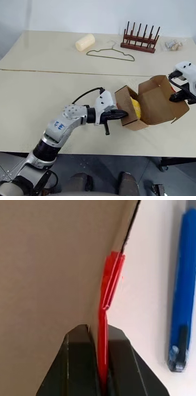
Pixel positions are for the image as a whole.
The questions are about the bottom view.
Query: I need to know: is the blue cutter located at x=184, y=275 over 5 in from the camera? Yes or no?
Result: yes
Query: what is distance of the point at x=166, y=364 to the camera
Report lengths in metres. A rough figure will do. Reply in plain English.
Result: The distance from the camera to the point at x=166, y=364 is 0.22 m.
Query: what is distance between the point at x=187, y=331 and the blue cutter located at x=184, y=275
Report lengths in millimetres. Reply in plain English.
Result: The Euclidean distance from the point at x=187, y=331 to the blue cutter located at x=184, y=275 measures 43 mm.
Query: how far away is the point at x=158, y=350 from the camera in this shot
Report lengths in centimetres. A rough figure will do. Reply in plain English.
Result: The estimated depth of the point at x=158, y=350 from the camera is 22 cm.
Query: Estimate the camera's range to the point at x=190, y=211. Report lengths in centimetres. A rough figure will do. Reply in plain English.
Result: The depth of the point at x=190, y=211 is 22 cm.
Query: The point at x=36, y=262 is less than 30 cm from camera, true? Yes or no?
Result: yes
